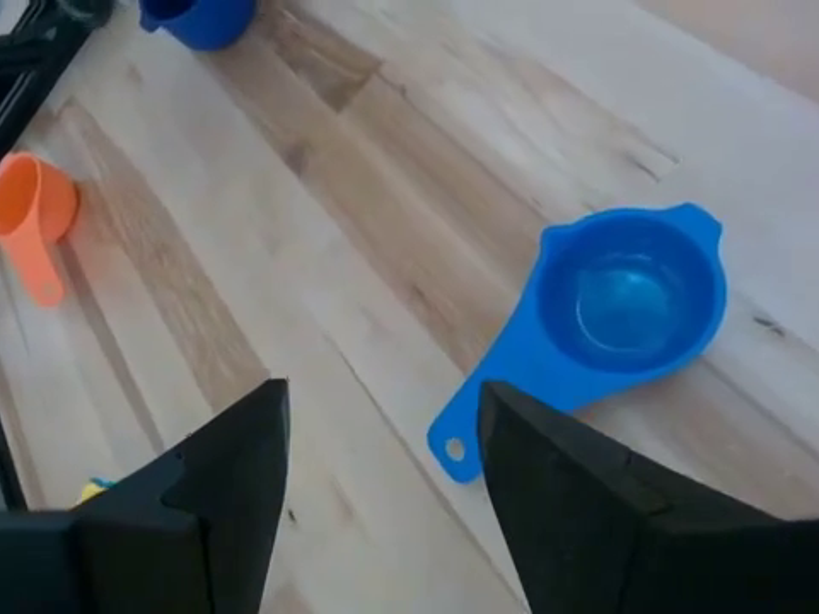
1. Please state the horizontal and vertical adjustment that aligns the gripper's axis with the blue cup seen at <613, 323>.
right: 106 mm and down: 29 mm
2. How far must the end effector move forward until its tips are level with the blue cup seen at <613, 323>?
120 mm
